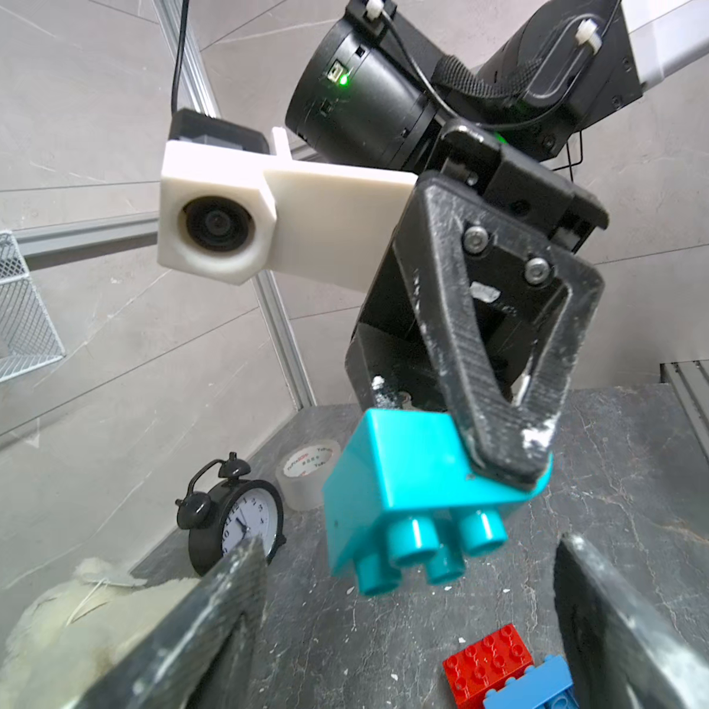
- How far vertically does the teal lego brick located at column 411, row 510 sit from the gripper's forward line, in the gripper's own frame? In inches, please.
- 1.3 in up.
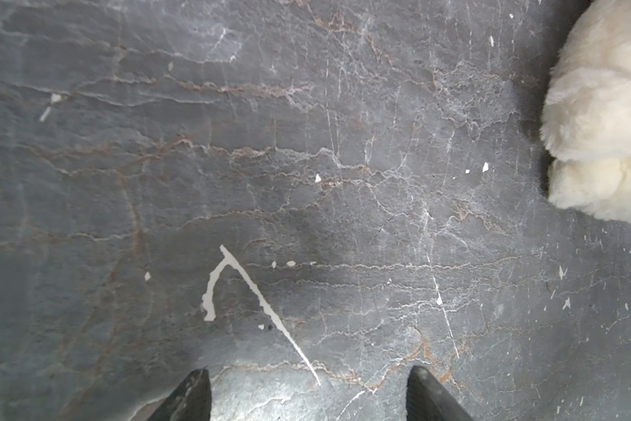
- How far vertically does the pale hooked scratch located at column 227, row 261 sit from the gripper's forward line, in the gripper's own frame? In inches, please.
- 1.0 in up.
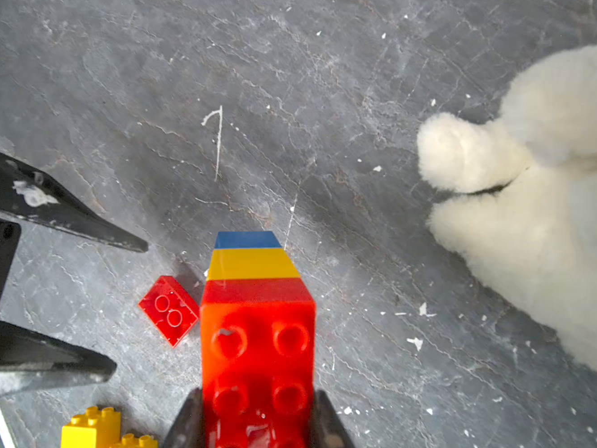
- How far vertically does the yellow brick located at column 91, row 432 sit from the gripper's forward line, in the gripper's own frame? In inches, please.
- 6.0 in down.
